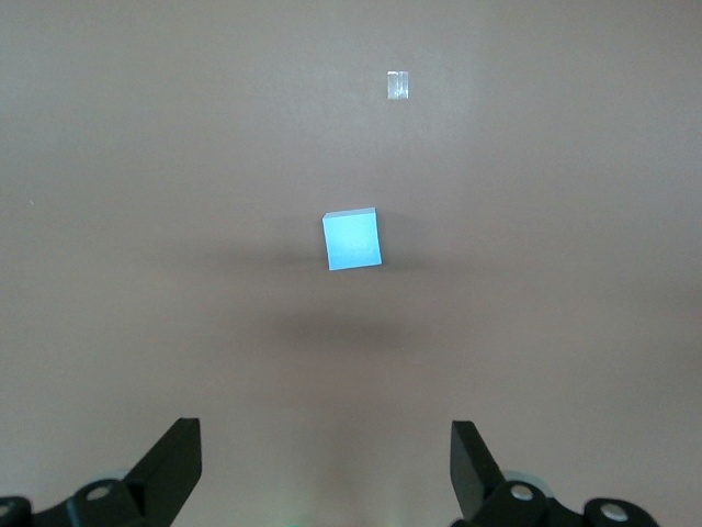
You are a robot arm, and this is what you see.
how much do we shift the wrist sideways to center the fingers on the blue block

Looks like 4 mm right.

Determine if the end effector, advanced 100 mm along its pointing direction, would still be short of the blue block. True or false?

True.

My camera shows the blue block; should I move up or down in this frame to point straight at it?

Nudge it up.

